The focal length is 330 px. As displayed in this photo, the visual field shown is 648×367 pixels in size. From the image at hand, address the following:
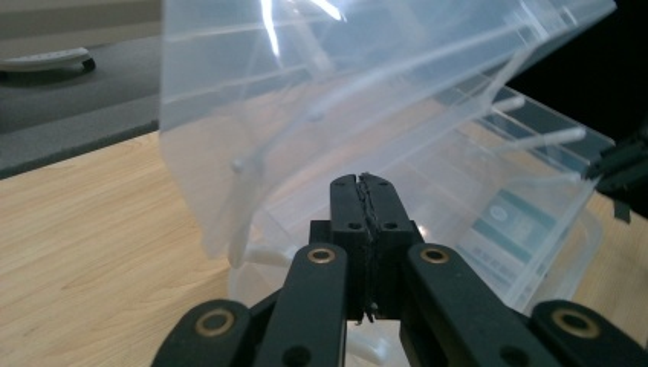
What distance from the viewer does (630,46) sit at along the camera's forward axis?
0.60 metres

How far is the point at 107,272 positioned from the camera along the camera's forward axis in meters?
0.32

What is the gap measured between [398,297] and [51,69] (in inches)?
75.28

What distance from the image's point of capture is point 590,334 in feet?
0.17

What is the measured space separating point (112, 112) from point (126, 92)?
0.16m

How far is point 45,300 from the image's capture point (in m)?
0.29

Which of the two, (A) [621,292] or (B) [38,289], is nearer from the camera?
(B) [38,289]

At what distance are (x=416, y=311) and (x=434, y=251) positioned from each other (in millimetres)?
14

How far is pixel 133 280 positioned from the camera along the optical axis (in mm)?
319

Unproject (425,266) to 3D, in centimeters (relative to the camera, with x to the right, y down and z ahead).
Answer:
(2.2, 1.8, 6.9)

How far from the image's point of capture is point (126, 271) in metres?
0.33

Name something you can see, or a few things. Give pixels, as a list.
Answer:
- pale label (514, 224)

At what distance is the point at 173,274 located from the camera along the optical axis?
33.0 centimetres

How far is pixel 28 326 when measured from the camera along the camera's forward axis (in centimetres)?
27.9

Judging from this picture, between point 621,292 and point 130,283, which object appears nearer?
point 130,283

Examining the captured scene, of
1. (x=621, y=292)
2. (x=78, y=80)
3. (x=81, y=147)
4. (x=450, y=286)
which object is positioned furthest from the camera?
(x=78, y=80)

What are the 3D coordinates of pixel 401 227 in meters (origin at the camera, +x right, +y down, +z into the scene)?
(0.019, 0.011, 0.082)

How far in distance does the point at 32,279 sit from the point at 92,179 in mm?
133
